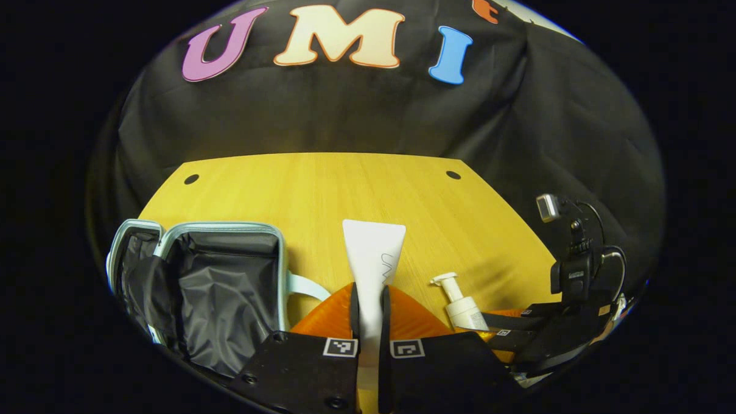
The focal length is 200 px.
Of pixel (313, 106) and pixel (356, 214), the more remote from the camera is pixel (313, 106).
Measured from the camera, pixel (270, 157) sits behind pixel (499, 302) by 30.3 centimeters.
Measured from the camera, the farther of pixel (253, 309) and pixel (313, 238) is pixel (313, 238).
